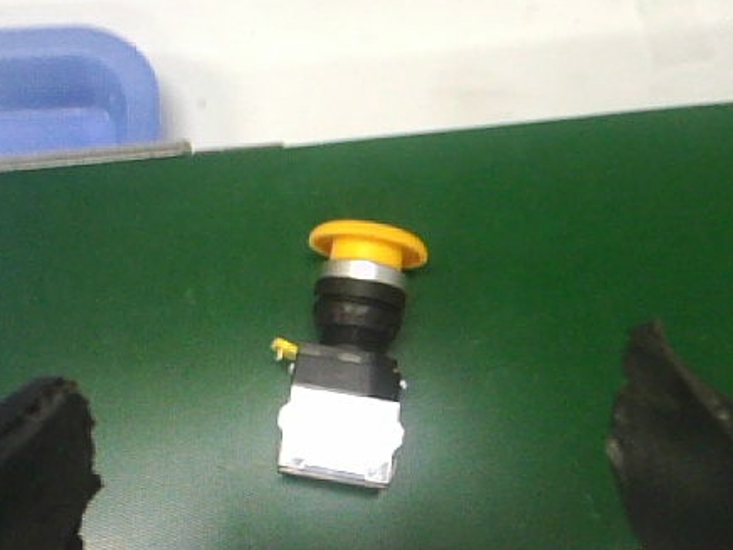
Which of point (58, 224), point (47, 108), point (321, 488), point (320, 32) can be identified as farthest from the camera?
point (320, 32)

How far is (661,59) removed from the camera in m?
0.39

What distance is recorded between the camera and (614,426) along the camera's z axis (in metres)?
0.12

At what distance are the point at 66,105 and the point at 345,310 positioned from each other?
180 millimetres

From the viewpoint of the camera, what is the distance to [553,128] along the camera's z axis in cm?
29.9

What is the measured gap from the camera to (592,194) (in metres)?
0.29

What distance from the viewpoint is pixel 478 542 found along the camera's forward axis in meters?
0.26

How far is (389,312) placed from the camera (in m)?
0.26

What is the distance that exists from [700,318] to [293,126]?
18.7 centimetres

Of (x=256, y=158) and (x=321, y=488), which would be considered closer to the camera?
(x=321, y=488)

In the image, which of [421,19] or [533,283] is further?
[421,19]

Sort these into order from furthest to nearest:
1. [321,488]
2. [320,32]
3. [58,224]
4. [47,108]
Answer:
1. [320,32]
2. [47,108]
3. [58,224]
4. [321,488]

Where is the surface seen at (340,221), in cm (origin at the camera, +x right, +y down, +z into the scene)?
(-0.9, -1.9, 28.5)

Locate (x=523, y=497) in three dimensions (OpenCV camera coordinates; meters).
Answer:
(0.049, 0.069, 0.262)

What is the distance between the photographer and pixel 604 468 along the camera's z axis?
265mm

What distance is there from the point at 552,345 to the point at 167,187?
14.2 cm

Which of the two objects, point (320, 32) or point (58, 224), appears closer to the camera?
point (58, 224)

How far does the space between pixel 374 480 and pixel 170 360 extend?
0.249ft

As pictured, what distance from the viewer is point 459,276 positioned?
0.924 feet

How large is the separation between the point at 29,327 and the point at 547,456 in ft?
0.56

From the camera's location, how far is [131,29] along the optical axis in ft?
1.24

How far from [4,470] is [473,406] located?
19.6 centimetres

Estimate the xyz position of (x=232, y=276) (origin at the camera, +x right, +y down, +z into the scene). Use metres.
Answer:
(-0.045, 0.001, 0.278)
